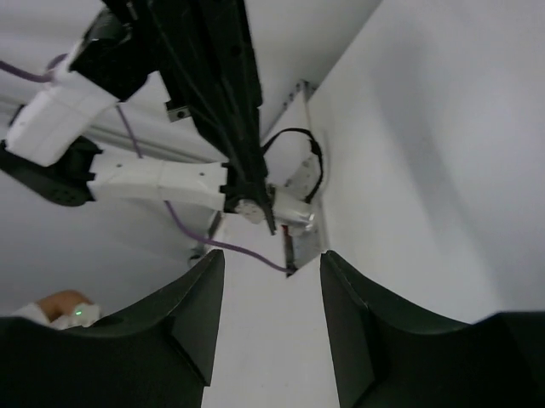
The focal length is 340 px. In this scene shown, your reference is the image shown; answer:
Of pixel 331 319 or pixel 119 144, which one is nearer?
pixel 331 319

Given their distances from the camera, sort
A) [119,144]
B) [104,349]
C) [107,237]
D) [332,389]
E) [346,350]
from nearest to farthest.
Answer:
[104,349]
[346,350]
[332,389]
[119,144]
[107,237]

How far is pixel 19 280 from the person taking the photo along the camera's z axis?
5.057 ft

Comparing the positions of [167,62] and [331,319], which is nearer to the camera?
[331,319]

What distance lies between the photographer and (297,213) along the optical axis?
57.0 cm

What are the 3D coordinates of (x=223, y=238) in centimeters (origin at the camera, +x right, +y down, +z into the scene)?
(-16.3, 9.0, 99.4)

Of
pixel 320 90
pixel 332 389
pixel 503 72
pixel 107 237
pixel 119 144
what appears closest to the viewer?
pixel 503 72

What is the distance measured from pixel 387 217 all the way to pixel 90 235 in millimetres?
1224

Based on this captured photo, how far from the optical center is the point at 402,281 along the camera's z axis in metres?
0.386

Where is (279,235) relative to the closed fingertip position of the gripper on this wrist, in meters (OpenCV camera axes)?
(0.005, 0.032, 0.527)

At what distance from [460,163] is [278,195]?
285 millimetres

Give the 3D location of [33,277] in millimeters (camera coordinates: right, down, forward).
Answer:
(-1124, 319, 1519)

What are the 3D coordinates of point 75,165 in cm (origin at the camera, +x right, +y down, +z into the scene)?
(-28.6, -6.0, 46.7)

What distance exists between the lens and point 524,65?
1.050ft

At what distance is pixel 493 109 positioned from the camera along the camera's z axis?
33.7cm

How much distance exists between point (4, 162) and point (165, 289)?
0.451 m

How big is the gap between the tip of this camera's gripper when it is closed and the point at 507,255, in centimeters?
24.9

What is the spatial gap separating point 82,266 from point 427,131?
1.533 metres

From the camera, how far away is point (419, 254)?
1.227ft

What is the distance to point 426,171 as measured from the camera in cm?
39.4

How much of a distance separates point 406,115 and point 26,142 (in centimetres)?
48.0

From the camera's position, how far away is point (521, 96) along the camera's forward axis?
1.031 ft

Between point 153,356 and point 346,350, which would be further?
point 346,350

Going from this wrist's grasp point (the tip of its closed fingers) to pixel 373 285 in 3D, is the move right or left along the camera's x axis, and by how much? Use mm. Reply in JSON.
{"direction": "right", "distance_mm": 31}

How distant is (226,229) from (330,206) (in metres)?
0.512

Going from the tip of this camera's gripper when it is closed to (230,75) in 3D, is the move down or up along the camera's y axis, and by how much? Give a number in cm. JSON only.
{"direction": "up", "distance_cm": 10.7}

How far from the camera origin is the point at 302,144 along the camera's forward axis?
26.60 inches
